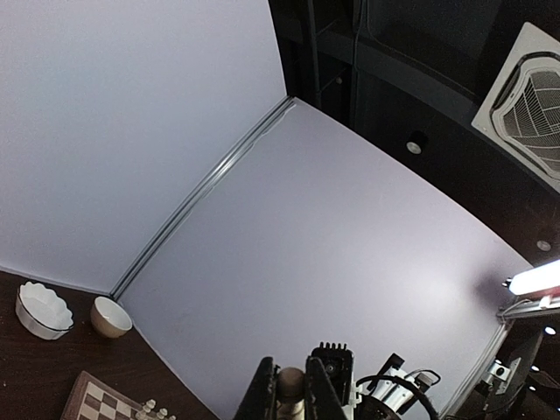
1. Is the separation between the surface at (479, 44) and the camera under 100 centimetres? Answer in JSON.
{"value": false}
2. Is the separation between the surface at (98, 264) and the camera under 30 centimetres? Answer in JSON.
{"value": false}
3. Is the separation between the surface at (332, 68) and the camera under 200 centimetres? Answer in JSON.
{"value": false}
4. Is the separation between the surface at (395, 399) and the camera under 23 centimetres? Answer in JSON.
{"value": false}
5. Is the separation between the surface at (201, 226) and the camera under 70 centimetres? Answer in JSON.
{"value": false}
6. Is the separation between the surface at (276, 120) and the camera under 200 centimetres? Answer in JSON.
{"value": true}
